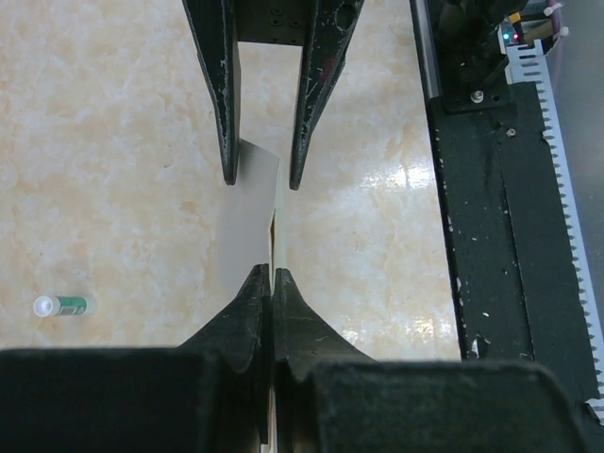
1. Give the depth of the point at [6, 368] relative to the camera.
31 millimeters
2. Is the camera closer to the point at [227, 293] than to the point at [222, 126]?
no
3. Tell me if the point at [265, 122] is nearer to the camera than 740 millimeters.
yes
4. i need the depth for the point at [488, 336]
423 millimeters
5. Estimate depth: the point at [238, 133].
189 millimeters
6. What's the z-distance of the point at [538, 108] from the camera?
459 millimeters
